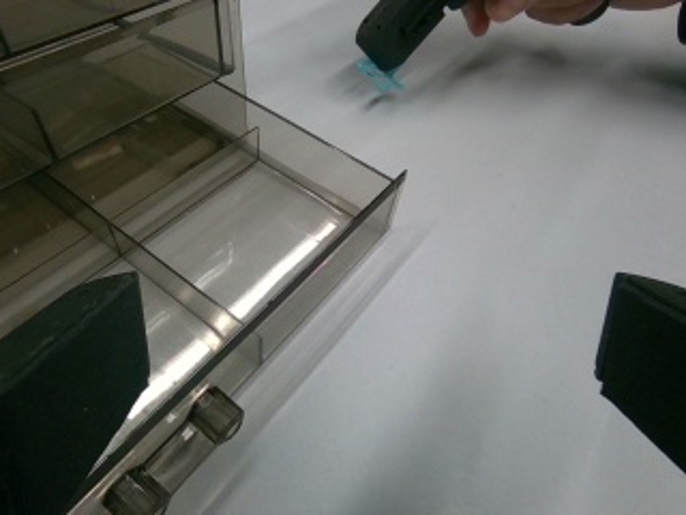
Q1. For the log: distance between pixel x=569, y=174 and pixel x=142, y=217? (Unit: centimetres)
A1. The vector from pixel x=569, y=174 to pixel x=142, y=217 has a length of 19.7cm.

Q2. For the log: distance between pixel x=196, y=249 and pixel x=382, y=74? (Unit: centimetres)
A2. The vector from pixel x=196, y=249 to pixel x=382, y=74 has a length of 14.6cm.

Q3. For the log: distance between pixel x=464, y=168 and pixel x=537, y=134? (Unit: centimetres)
A3. The vector from pixel x=464, y=168 to pixel x=537, y=134 has a length of 5.8cm.

Q4. What's the range from the camera to pixel x=537, y=134? (Unit: centimetres)
A4. In camera coordinates, pixel x=537, y=134 has a depth of 25.1cm.

